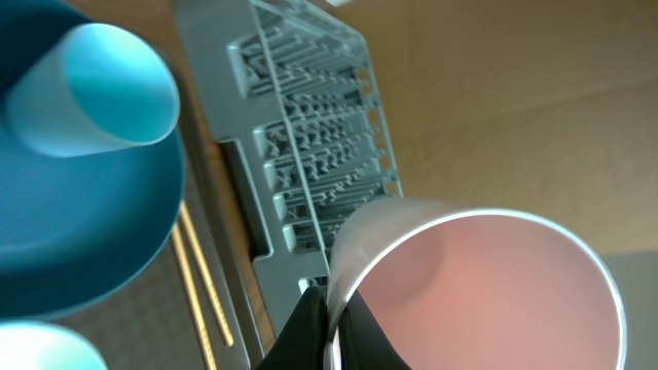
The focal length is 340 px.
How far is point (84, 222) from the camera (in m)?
0.250
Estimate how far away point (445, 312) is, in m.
0.143
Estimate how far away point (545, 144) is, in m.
0.854
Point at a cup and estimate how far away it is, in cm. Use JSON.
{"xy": [76, 102], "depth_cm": 17.8}
